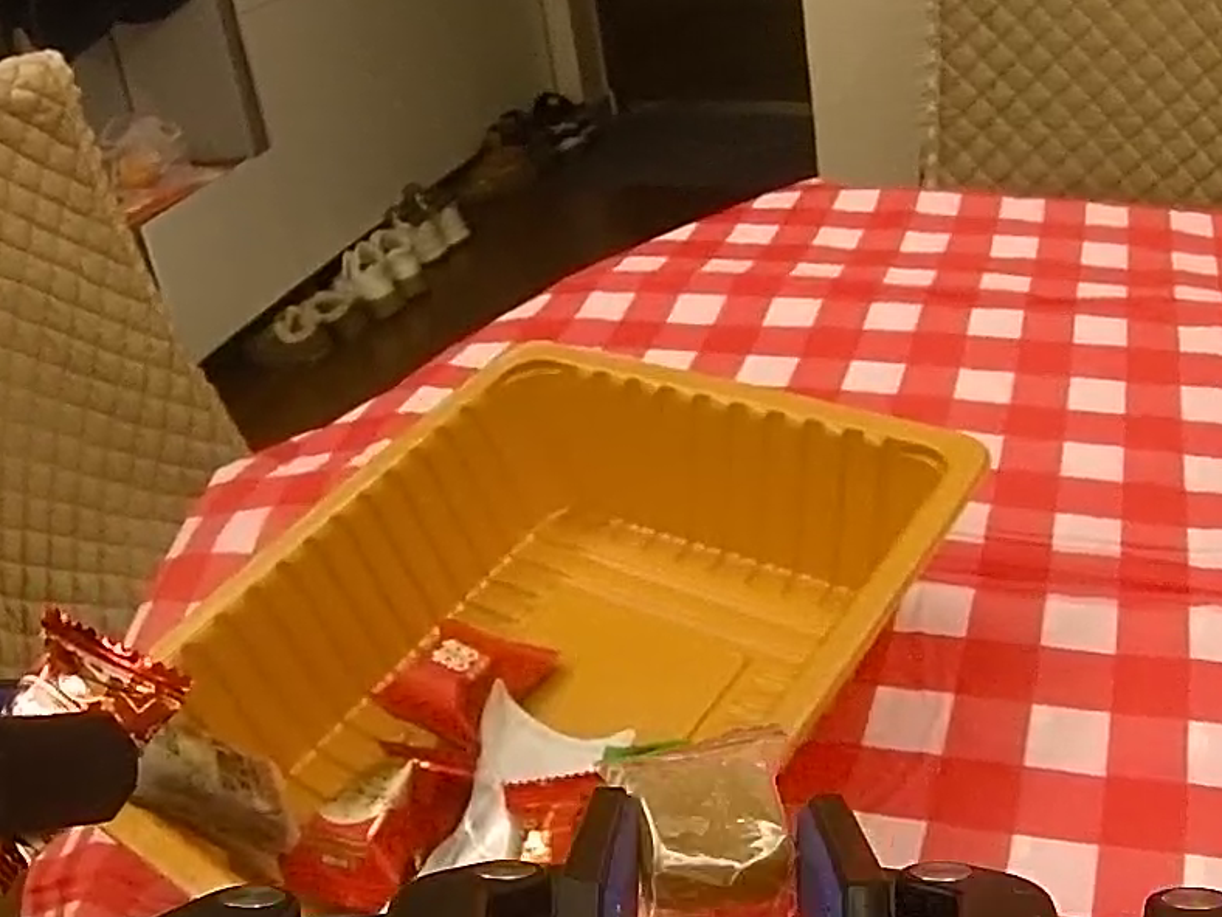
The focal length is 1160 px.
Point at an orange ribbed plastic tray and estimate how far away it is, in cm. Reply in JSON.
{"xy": [706, 543], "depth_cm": 47.3}
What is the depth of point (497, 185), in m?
2.868
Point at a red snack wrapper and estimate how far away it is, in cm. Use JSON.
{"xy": [439, 691], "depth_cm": 38.4}
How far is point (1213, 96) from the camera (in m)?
1.133
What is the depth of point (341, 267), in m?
2.488
